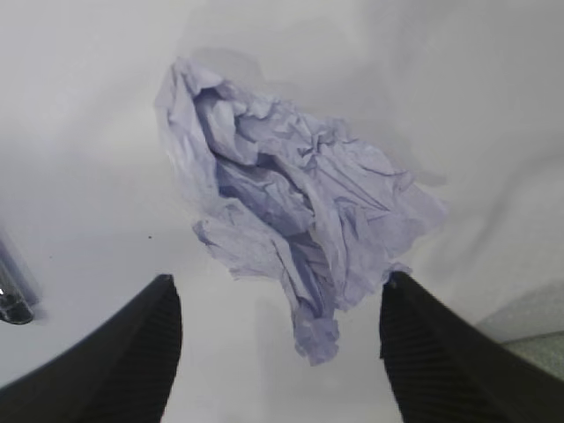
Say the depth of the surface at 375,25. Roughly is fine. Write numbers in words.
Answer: seven inches
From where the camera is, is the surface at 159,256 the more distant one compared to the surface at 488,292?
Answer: no
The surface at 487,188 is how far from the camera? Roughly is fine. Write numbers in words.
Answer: eight inches
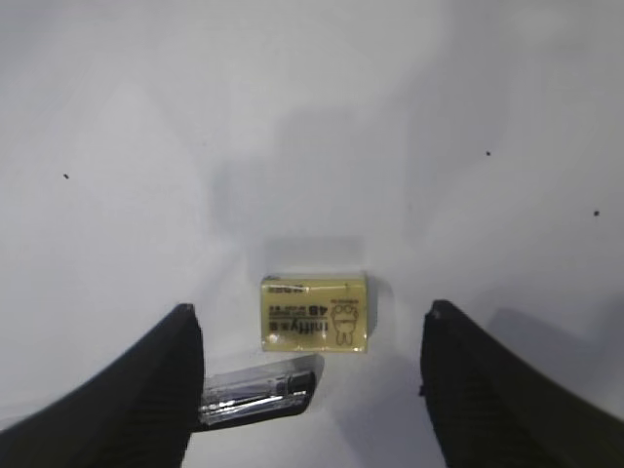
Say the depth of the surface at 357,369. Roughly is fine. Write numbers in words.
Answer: six inches
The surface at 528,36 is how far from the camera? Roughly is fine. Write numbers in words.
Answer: six inches
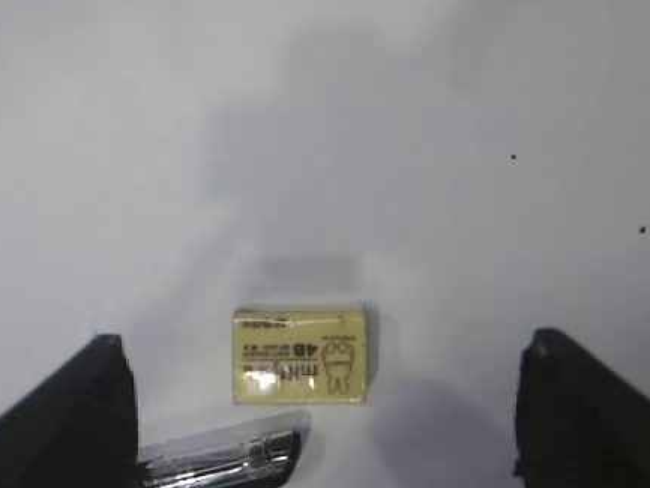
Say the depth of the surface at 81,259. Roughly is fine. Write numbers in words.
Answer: seven inches
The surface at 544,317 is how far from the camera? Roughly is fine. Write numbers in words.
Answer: seven inches
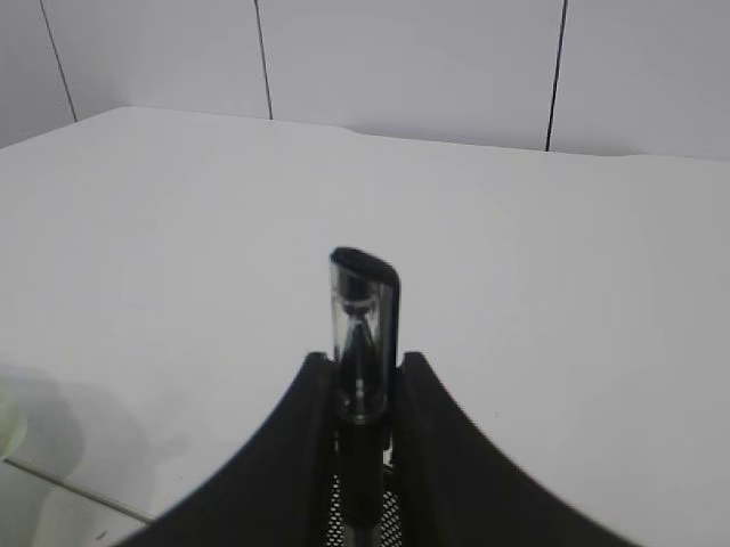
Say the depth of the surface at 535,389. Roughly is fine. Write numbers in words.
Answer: thirteen inches
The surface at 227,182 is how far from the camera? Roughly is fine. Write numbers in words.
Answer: twenty-five inches
